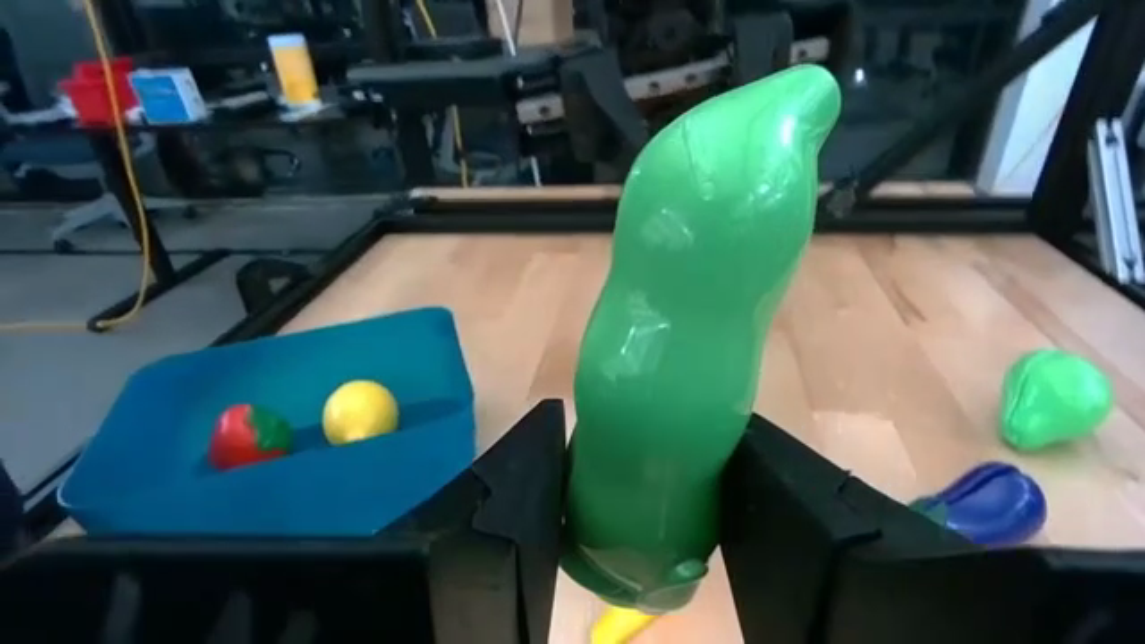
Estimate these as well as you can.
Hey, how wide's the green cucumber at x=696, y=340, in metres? 0.025 m
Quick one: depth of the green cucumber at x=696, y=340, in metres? 0.078 m
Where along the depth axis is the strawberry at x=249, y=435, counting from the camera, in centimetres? 32.2 cm
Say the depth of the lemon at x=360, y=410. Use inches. 13.2 in
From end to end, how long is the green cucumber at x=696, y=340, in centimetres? 8.3 cm
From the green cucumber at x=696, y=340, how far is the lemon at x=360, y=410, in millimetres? 298 mm
